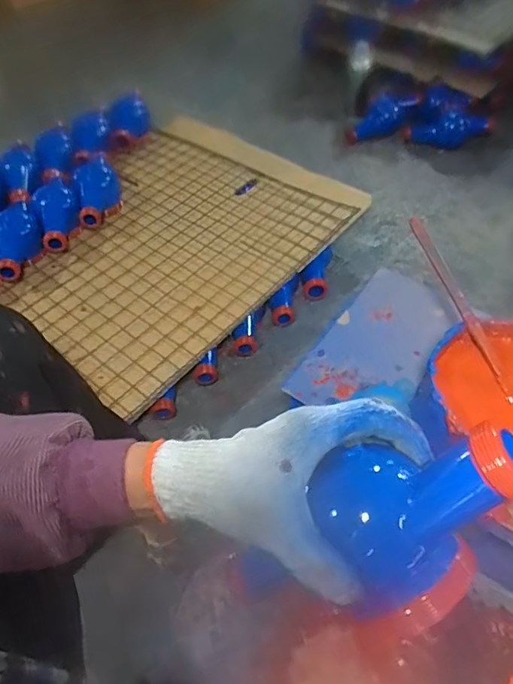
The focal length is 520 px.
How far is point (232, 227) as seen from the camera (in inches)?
40.57

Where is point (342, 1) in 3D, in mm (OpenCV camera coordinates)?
(222, -878, 1349)

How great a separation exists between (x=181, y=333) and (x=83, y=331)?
0.568 feet

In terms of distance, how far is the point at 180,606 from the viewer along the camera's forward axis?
0.699 metres

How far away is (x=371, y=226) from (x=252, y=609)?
2.640 ft

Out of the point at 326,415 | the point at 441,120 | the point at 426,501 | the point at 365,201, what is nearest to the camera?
the point at 426,501

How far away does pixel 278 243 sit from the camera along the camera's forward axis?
99.4 cm

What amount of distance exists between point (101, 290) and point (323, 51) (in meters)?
0.934

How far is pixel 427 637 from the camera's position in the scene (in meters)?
0.646

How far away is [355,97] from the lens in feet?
4.344

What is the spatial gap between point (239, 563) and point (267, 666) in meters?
0.126

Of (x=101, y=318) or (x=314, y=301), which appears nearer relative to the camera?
(x=101, y=318)

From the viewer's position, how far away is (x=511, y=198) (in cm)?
119.4

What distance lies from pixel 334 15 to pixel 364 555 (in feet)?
4.842

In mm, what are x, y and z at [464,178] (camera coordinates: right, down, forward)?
(492, -387, 1237)

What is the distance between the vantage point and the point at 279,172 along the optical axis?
1.125 metres

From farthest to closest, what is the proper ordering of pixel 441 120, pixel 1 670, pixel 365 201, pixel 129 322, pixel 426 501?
1. pixel 441 120
2. pixel 365 201
3. pixel 129 322
4. pixel 1 670
5. pixel 426 501

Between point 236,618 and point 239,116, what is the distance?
1240 millimetres

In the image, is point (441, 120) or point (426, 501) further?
point (441, 120)

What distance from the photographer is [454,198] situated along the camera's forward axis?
1216 millimetres

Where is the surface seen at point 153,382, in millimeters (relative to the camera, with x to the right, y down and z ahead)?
(-162, 63, 820)

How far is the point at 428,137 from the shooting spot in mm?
1284

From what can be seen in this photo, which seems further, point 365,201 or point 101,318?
point 365,201
